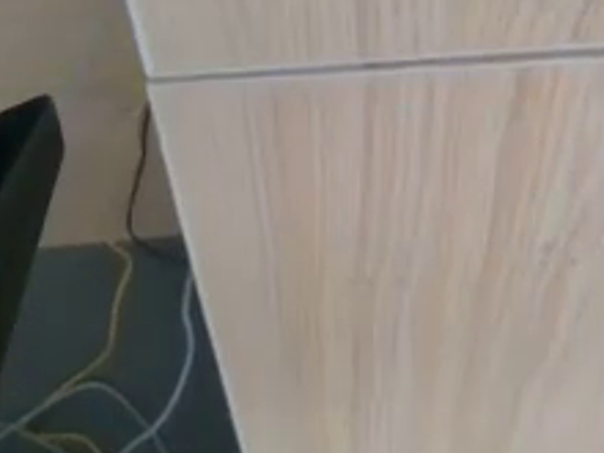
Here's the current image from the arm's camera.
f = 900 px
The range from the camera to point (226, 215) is 465 millimeters.
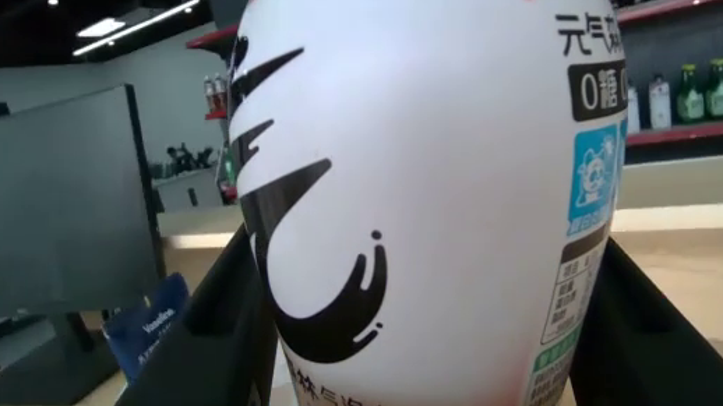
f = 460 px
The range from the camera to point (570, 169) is 65 millimeters.
